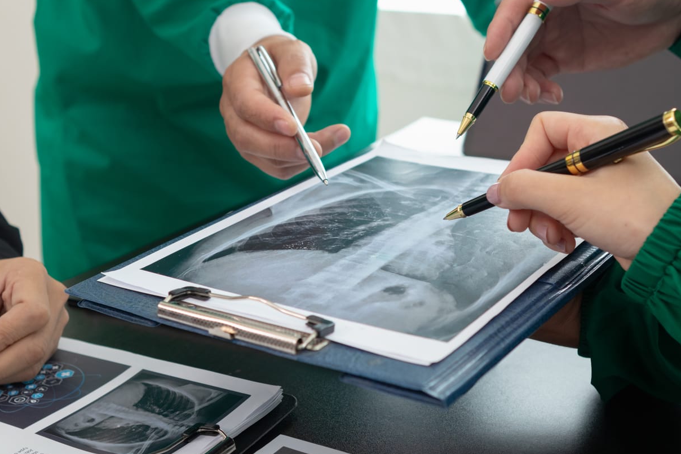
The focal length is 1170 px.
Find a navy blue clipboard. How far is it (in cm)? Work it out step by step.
Position in the image: (393, 370)
Edges: (69, 292), (601, 270)
Apparent span = √((601 − 69)² + (292 − 270)²) = 532 px
True span ≈ 29.5 cm
Distance from the camera = focal length × true span ÷ apparent span = 1170 × 29.5 ÷ 532 = 64.9 cm
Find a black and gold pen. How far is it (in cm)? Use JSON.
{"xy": [600, 153], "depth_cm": 68.7}
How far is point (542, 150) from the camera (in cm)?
75.8
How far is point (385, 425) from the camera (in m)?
0.74
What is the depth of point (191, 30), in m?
0.97
